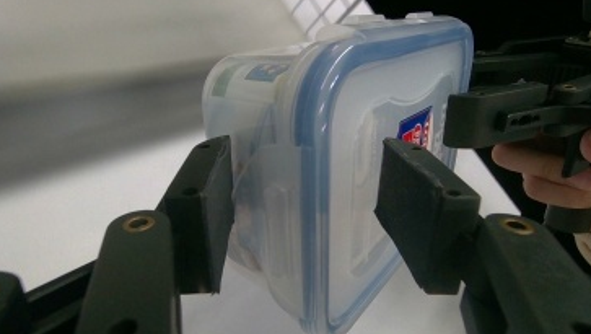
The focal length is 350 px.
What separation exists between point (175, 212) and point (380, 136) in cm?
7.9

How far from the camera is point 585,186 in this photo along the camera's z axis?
193 mm

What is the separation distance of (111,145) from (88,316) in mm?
162

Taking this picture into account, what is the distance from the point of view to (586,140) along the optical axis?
0.525ft

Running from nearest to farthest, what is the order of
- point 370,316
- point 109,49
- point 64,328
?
point 64,328 → point 109,49 → point 370,316

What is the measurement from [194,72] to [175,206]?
7.65 inches

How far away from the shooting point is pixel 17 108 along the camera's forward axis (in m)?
0.17

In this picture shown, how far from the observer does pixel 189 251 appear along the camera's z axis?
7.8cm

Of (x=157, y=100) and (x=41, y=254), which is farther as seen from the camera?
(x=157, y=100)

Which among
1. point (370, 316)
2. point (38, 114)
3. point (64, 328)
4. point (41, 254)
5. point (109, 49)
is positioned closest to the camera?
point (64, 328)

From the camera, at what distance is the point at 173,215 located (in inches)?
2.97

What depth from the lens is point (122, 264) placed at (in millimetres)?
59

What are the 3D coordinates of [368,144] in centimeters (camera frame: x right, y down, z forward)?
(2.5, -0.8, 12.1)

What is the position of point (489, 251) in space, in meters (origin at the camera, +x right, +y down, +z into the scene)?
(0.036, 0.016, 0.067)

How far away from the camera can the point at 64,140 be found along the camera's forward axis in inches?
6.89

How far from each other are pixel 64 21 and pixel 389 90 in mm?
190

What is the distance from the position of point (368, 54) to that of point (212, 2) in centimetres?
23.0

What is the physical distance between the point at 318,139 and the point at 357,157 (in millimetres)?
26

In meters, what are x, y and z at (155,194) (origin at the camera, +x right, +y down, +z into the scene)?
(-0.078, 0.015, 0.192)

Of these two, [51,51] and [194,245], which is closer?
[194,245]

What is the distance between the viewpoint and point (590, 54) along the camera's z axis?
0.593ft

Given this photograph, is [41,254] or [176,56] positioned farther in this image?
[176,56]

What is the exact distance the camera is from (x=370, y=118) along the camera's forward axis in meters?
0.12
